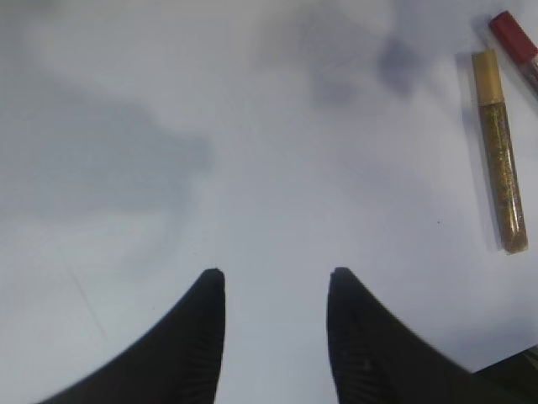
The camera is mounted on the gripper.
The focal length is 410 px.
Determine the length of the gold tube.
I'd guess 12.7cm.
